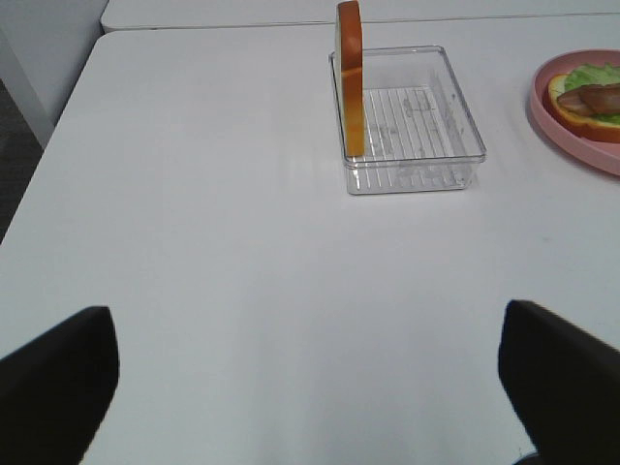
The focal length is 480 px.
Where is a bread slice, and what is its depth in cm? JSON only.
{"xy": [347, 67], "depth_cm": 44.0}
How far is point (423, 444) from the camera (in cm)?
32.9
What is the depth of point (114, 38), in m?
0.679
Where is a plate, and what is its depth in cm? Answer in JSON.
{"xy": [602, 155], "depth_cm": 47.1}
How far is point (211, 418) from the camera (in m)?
0.343
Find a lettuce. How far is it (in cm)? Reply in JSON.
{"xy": [584, 75], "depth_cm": 55.0}
